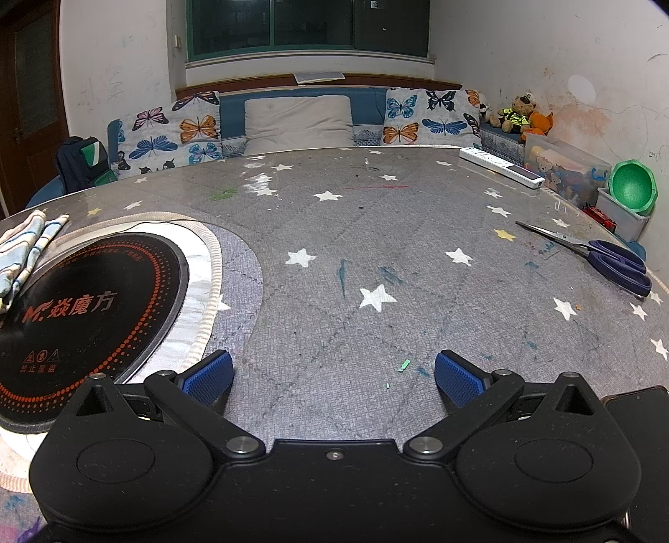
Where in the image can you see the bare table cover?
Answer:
[356, 318]
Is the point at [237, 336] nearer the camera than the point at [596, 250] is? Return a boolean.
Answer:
true
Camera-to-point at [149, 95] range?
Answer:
about 56.6 inches
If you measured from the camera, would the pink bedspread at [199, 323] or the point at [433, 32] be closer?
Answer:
not in view
